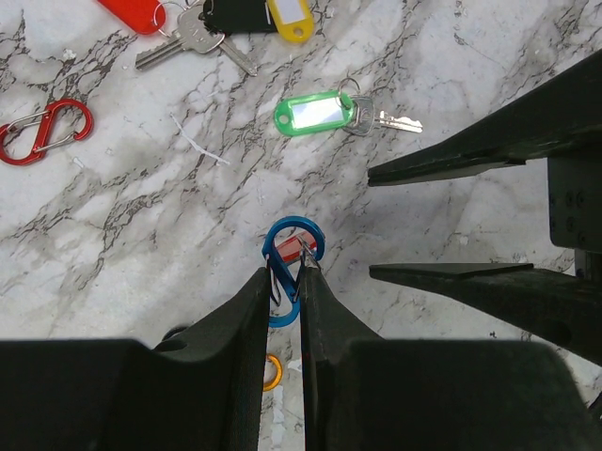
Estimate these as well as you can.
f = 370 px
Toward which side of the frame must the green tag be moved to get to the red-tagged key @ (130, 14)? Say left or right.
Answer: left
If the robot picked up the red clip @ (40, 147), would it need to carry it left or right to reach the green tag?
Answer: right
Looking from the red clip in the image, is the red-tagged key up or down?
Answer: up
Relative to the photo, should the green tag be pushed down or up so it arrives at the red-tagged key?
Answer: up
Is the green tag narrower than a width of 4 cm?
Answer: yep
